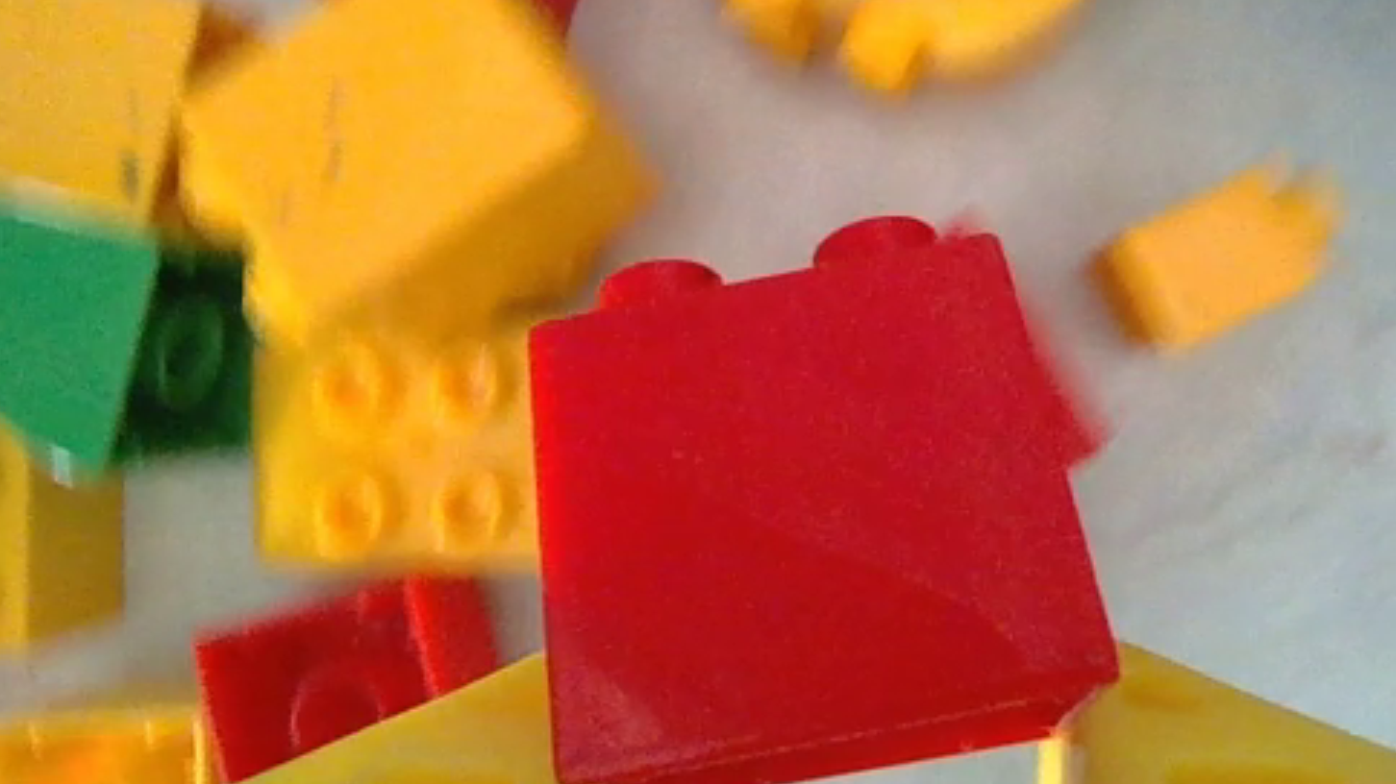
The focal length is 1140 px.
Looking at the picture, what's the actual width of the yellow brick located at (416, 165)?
Somewhere near 44mm.
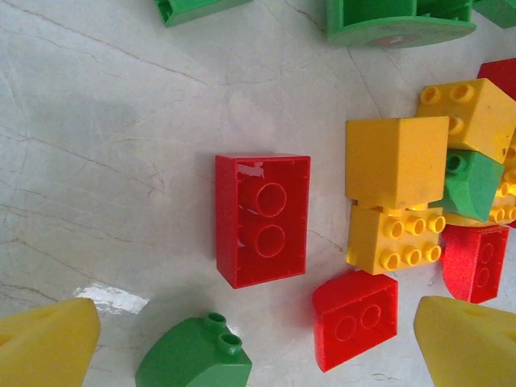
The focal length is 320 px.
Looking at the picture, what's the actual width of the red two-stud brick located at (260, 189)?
Somewhere near 35mm.
